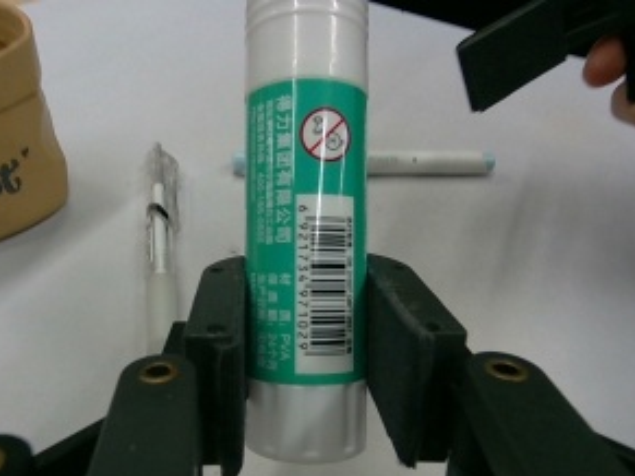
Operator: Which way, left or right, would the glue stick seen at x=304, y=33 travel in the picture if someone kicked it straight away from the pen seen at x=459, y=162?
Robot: left
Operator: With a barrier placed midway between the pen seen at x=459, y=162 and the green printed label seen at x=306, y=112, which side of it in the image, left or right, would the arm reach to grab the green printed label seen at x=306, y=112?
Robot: left
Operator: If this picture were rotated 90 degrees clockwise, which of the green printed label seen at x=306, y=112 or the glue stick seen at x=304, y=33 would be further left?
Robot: the green printed label
